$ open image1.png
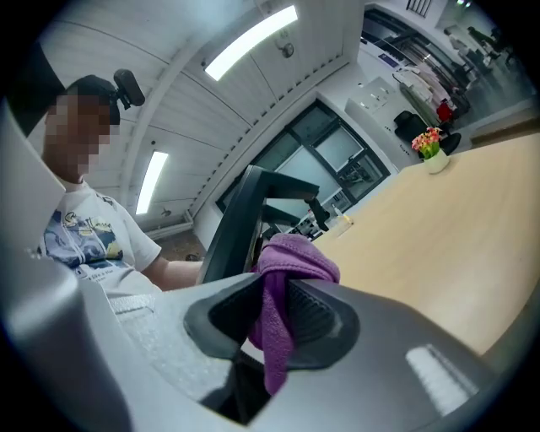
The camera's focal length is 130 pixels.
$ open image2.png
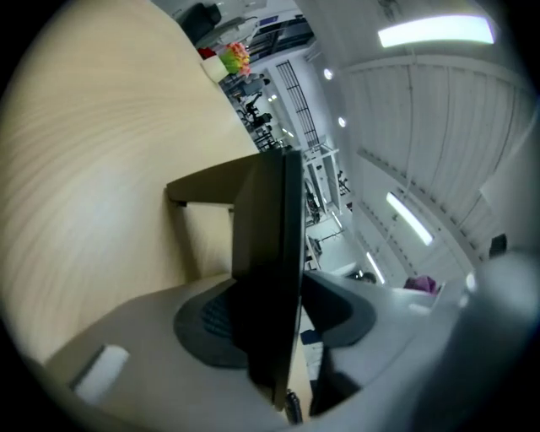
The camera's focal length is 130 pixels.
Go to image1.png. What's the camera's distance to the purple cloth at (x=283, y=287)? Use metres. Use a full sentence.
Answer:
The camera is separated from the purple cloth at (x=283, y=287) by 0.09m.
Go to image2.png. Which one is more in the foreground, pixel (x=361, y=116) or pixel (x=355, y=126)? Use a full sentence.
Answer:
In the depth comparison of pixel (x=361, y=116) and pixel (x=355, y=126), the closer one is pixel (x=361, y=116).
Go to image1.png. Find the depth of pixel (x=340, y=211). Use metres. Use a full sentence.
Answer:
The camera sees pixel (x=340, y=211) at a depth of 2.31m.
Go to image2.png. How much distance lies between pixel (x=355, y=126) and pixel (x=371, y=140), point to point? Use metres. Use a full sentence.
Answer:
Pixel (x=371, y=140) lies at a distance from pixel (x=355, y=126) of about 0.47m.
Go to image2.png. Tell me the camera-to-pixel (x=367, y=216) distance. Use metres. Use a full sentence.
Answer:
Pixel (x=367, y=216) has a depth from the camera of 3.23m.
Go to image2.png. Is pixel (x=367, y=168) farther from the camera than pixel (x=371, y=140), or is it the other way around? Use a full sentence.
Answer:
Of pixel (x=367, y=168) and pixel (x=371, y=140), the more distant from the viewpoint is pixel (x=367, y=168).
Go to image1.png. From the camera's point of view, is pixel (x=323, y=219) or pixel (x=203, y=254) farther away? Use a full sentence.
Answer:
Between pixel (x=323, y=219) and pixel (x=203, y=254), the one that lies farther from the camera is pixel (x=203, y=254).
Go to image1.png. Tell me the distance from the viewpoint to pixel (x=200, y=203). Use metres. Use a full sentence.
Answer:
In camera coordinates, pixel (x=200, y=203) has a depth of 2.88m.
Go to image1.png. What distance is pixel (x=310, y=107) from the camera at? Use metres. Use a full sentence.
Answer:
The depth of pixel (x=310, y=107) is 2.16m.
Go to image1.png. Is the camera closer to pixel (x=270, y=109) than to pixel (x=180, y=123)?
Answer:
no
